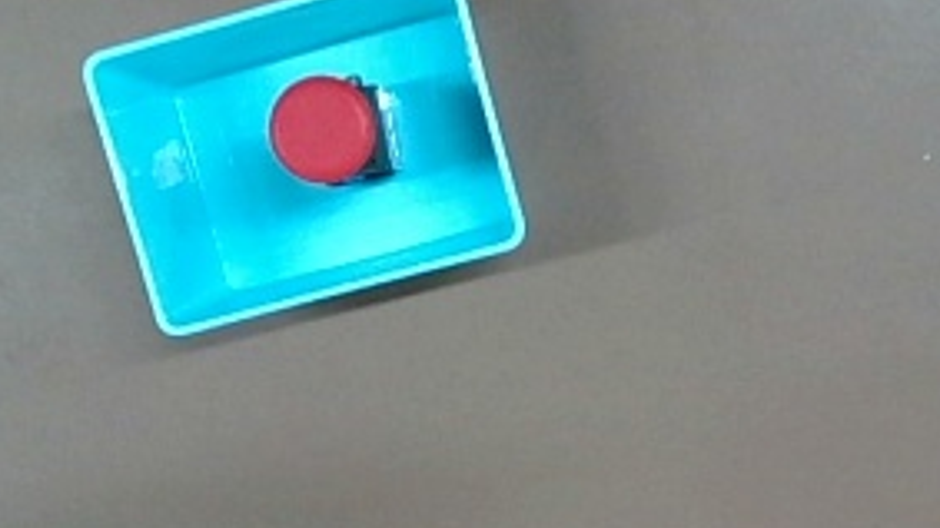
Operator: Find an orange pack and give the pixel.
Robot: Not found.
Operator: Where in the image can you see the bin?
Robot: <154, 197>
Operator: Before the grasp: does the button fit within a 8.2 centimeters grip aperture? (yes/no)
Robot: Yes.
